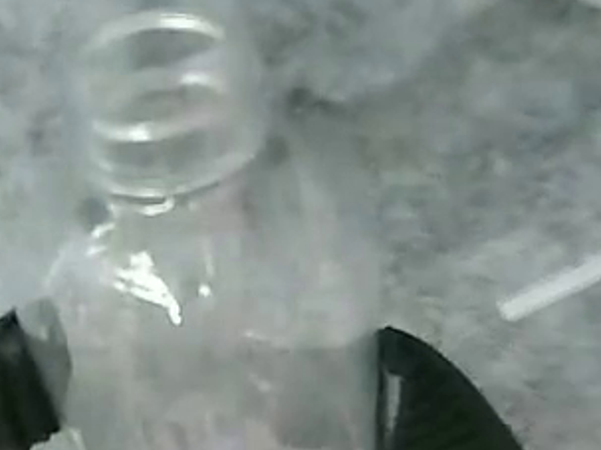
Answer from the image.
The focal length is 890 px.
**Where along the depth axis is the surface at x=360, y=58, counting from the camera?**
11.9 centimetres

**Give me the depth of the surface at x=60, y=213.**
11.8 centimetres

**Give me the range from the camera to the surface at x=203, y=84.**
11.0 centimetres

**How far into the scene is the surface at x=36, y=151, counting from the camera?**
11.8 centimetres

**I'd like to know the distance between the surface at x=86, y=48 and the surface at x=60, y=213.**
2.3 centimetres

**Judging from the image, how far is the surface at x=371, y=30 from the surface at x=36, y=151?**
4.7 centimetres

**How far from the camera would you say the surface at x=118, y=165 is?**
11.0 centimetres

